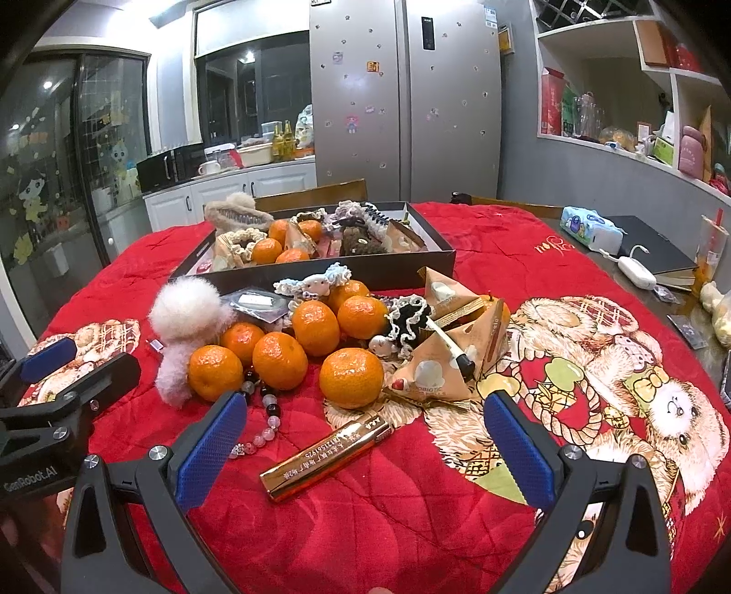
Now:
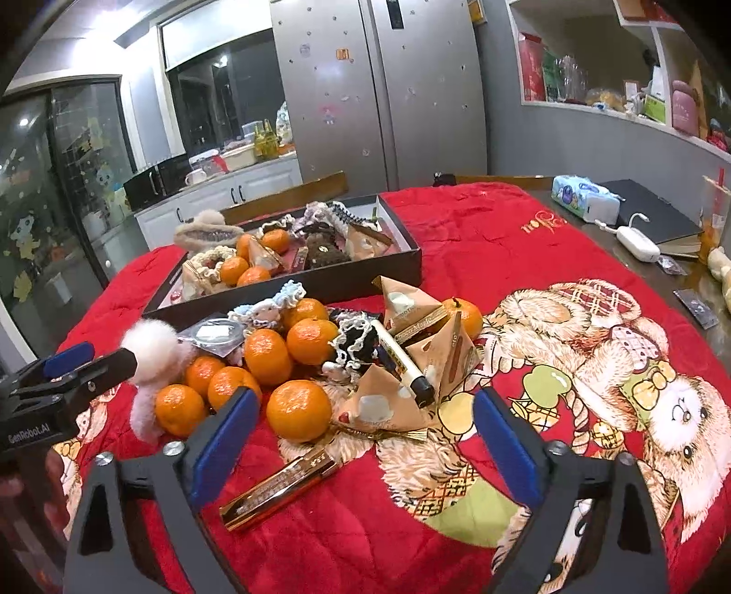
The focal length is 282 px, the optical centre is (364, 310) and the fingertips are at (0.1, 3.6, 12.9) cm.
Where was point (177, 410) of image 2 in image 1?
[213, 371]
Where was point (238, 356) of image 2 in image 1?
[279, 327]
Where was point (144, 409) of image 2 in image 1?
[176, 367]
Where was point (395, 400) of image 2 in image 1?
[447, 370]
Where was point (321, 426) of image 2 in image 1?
[375, 392]
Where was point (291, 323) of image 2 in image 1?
[339, 300]
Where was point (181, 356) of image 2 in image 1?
[220, 319]
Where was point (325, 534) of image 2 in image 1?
[380, 498]
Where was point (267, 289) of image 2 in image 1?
[311, 268]
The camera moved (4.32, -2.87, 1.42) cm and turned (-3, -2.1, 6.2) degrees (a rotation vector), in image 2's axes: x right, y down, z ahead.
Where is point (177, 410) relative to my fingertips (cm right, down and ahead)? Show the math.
In image 1: (213, 371)
Lens distortion: too large to triangulate
Depth by eye ≈ 15.5 cm
Right of the camera ≈ -13.0 cm
Down from the camera ≈ 6.9 cm
From the fingertips = (right, down, depth) − fingertips = (-13.0, 6.9, 15.5) − (0.1, 3.6, 12.9) = (-13.1, 3.3, 2.6) cm
Is that point where the fingertips would close? no
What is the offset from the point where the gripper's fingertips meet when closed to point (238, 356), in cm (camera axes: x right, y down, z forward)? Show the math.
In image 1: (279, 327)
Lens distortion: too large to triangulate
Depth by eye ≈ 21.5 cm
Right of the camera ≈ -10.4 cm
Down from the camera ≈ 3.8 cm
From the fingertips = (right, down, depth) − fingertips = (-10.4, 3.8, 21.5) − (0.1, 3.6, 12.9) = (-10.5, 0.2, 8.6) cm
Is that point where the fingertips would close? no
